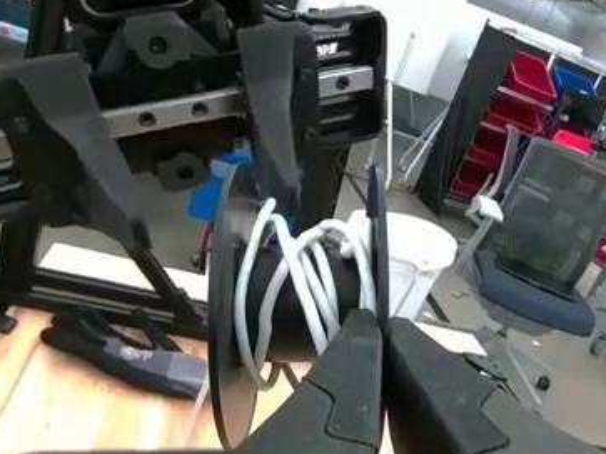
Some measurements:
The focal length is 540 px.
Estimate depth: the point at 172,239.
Maybe 2.683 metres.
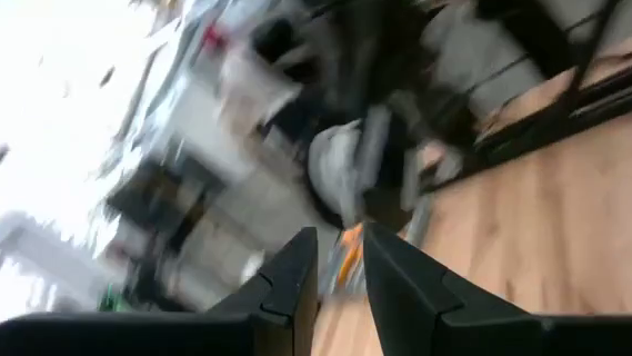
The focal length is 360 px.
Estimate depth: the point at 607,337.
Maybe 0.035 metres.
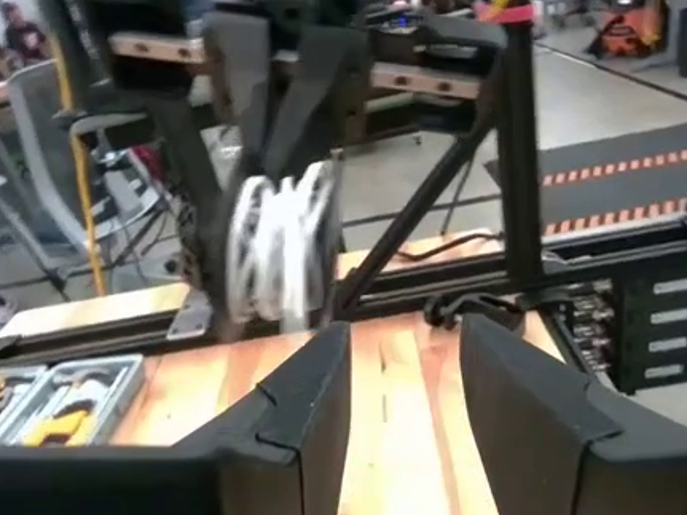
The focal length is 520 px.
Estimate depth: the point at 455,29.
Maybe 0.217 metres.
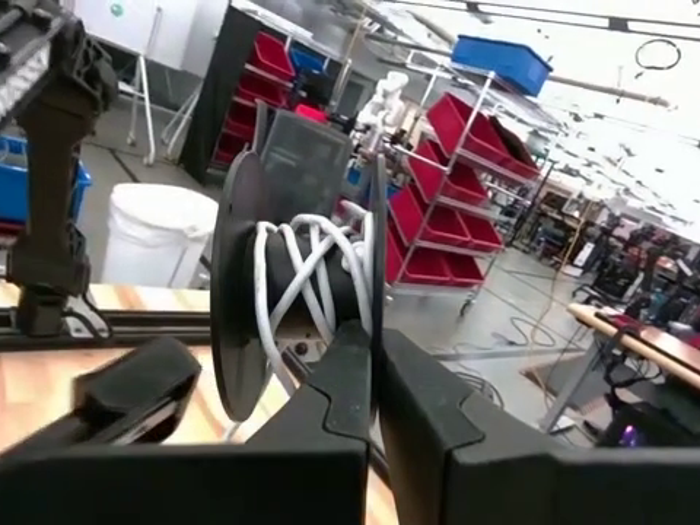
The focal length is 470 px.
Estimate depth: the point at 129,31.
Maybe 4.103 metres.
